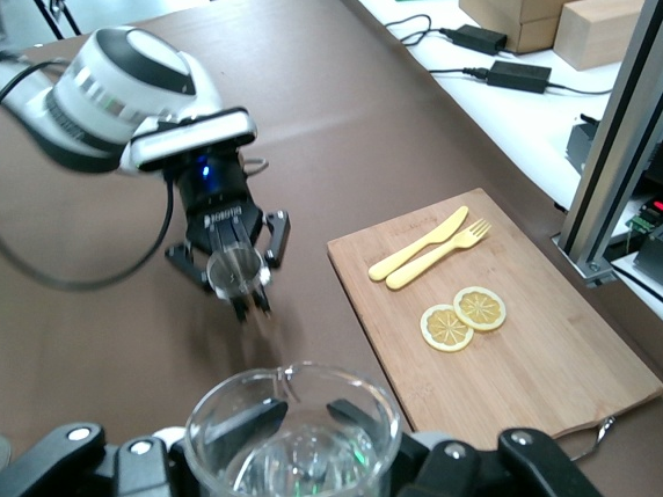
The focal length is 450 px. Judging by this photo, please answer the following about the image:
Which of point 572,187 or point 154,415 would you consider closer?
point 154,415

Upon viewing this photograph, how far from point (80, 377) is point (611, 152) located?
63.3cm

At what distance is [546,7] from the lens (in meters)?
0.825

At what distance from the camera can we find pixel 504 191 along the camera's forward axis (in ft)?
2.113

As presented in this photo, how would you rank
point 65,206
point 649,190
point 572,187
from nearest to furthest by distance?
point 649,190, point 572,187, point 65,206

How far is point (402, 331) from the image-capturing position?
1.648 ft

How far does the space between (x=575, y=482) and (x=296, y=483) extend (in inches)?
2.52

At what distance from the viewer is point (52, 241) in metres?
0.712

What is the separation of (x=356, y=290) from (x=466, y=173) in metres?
0.278

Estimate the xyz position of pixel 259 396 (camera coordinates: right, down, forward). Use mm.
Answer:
(-21, 42, 129)

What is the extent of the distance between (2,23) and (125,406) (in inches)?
16.42

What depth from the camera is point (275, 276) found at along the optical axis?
0.603 metres

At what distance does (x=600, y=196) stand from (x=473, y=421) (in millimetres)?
263

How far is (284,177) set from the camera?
0.734 meters

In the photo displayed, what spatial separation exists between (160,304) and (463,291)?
1.275ft

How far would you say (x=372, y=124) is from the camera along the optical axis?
79.8 centimetres

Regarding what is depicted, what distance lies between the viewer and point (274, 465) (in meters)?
0.118

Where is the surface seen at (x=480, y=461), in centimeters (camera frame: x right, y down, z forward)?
(3.5, 5.1, 10.6)

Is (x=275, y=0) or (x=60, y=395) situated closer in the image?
(x=60, y=395)

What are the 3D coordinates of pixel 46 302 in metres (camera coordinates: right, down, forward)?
(-0.395, 0.076, 0.629)

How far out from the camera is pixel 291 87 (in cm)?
92.2

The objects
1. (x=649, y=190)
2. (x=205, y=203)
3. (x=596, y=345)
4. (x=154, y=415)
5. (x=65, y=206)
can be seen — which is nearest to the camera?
(x=205, y=203)

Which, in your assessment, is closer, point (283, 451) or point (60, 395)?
point (283, 451)
